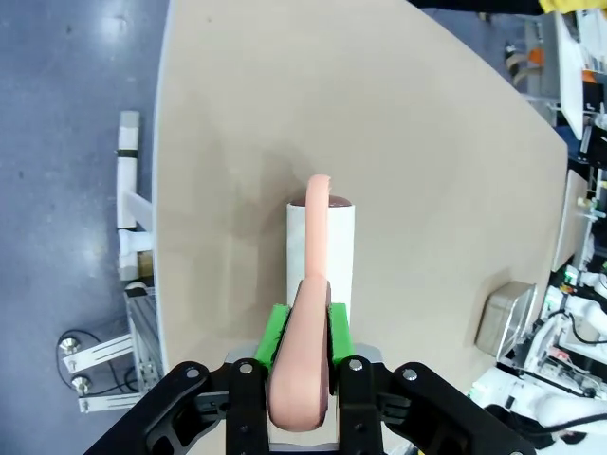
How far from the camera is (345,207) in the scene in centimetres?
20.2

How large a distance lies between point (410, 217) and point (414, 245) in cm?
3.4

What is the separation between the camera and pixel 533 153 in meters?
0.592

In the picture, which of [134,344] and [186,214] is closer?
[186,214]

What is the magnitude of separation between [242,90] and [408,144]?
17.9 centimetres

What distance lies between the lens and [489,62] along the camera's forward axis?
2.384m

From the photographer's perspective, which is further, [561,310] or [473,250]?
[561,310]

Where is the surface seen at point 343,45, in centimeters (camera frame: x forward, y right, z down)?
(24.3, 3.3, -14.9)

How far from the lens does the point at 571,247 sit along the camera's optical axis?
6.565ft

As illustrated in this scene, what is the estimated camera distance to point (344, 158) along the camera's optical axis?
0.882ft

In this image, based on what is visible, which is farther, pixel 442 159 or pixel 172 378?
pixel 442 159

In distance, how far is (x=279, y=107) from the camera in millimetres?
223

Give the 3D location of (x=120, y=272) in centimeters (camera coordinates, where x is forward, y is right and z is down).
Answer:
(90.7, -52.8, 11.5)

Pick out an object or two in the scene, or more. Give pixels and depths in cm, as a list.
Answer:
- pan (503, 318): 50.8 cm
- roller (322, 248): 16.9 cm

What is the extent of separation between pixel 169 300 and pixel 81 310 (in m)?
0.919

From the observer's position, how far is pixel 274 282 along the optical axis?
0.254 meters

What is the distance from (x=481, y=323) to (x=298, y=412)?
22.90 inches

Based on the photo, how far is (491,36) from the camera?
7.788 feet
